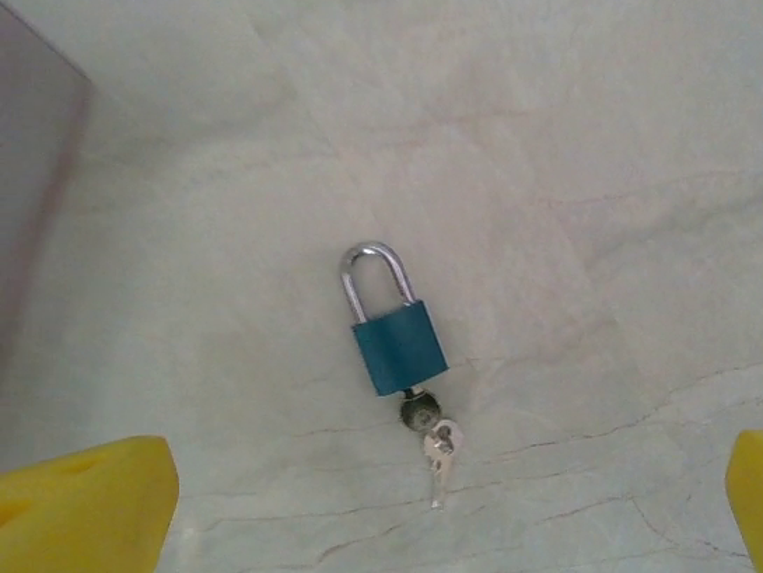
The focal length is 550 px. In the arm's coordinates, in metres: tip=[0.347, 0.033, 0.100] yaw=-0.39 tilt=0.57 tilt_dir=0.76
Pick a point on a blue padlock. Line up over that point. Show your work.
Blue padlock: pixel (399, 353)
Spot straight below the gripper: (382, 383)
Error right in the picture ≈ 0.006 m
Error up in the picture ≈ 0.009 m
Picture right, in the arm's axes = (cos(yaw), sin(yaw)) = (cos(-0.39), sin(-0.39)) = (0.925, -0.380)
Picture up, in the arm's axes = (-sin(yaw), cos(yaw)) = (0.380, 0.925)
Move = error right × picture right + error up × picture up = 0.006 × (0.925, -0.380) + 0.009 × (0.380, 0.925) = (0.009, 0.006) m
Goal = tip + move = (0.347, 0.033) + (0.009, 0.006) = (0.356, 0.039) m
Length of the move = √(0.009² + 0.006²) = 0.011 m
Lined up before the move (within 0.02 m)? 0.011 < 0.02, so yes
